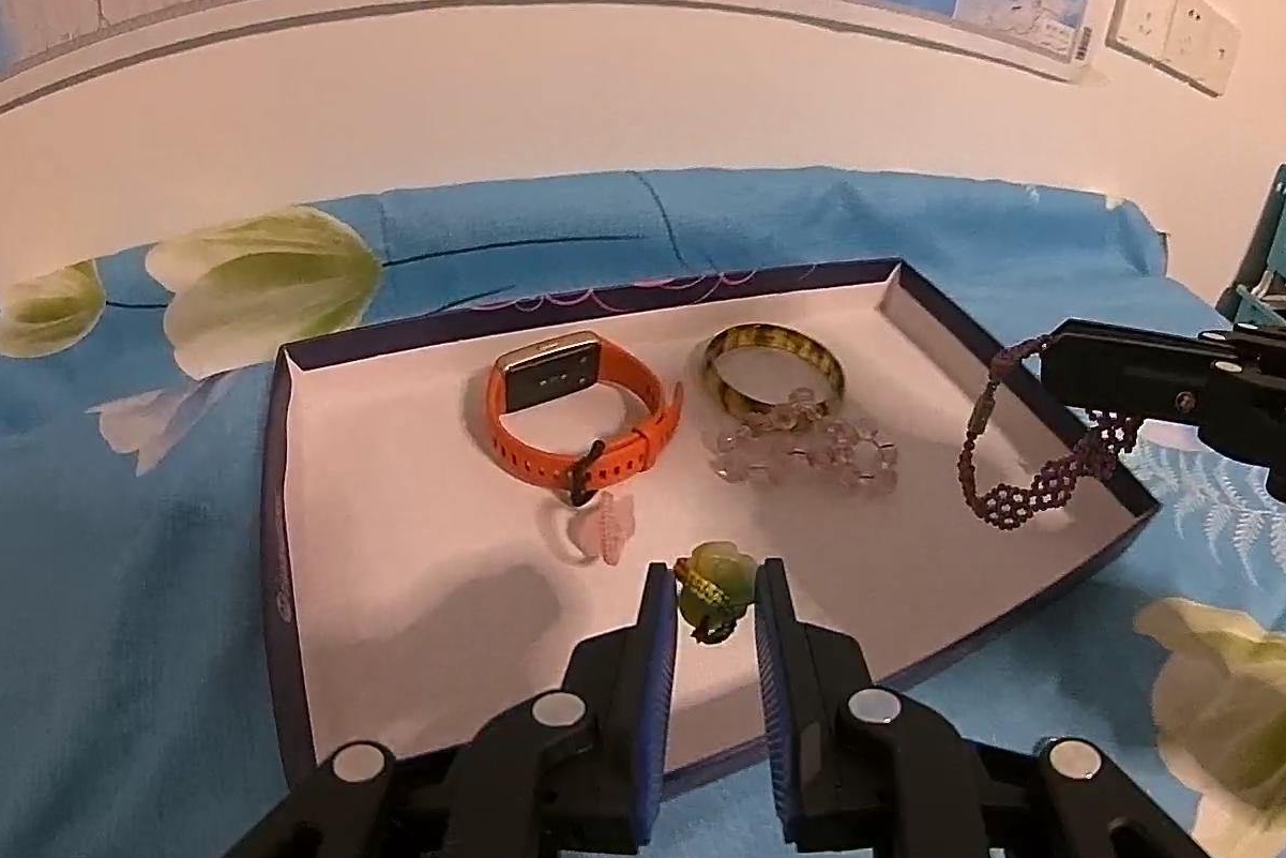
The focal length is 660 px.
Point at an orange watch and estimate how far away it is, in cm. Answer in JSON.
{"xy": [553, 369], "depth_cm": 24.1}
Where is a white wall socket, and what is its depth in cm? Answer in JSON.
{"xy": [1147, 1], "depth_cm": 37.2}
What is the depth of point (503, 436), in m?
0.214
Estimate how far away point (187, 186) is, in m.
0.229
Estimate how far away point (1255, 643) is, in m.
0.201
